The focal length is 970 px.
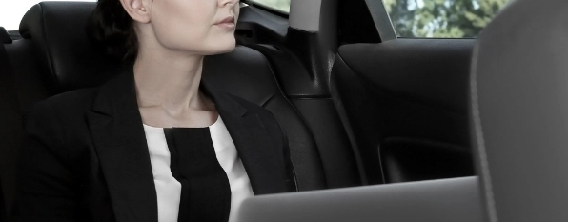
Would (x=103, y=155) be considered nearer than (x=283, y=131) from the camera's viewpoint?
Yes

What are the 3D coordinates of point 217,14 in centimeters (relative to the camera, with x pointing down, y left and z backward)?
(-18, 13, -184)

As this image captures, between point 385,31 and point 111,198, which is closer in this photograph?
point 111,198

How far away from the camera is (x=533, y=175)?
55 cm

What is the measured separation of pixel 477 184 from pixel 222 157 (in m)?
1.22

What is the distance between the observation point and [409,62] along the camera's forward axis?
6.62ft

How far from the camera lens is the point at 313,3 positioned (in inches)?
88.8

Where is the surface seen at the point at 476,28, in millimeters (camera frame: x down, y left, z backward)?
(-161, -373, -1908)

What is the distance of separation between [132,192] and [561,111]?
48.8 inches

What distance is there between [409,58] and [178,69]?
48cm

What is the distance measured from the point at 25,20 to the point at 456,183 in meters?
1.49

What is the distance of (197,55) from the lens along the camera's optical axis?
6.27ft

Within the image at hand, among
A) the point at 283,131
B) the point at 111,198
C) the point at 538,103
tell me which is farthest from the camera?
the point at 283,131

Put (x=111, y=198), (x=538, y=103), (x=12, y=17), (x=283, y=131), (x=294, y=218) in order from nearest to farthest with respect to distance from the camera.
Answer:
(x=538, y=103) → (x=294, y=218) → (x=111, y=198) → (x=283, y=131) → (x=12, y=17)

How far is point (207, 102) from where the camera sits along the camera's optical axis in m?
2.02

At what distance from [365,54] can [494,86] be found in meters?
1.57

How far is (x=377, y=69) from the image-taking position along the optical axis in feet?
6.89

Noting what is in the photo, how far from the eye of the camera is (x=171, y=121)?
6.22 ft

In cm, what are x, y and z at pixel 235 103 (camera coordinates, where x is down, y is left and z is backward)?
(-2, 10, -197)

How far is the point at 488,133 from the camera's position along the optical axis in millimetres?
579

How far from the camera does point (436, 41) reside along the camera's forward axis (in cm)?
199

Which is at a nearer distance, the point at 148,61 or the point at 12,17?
the point at 148,61

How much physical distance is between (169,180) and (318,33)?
655mm
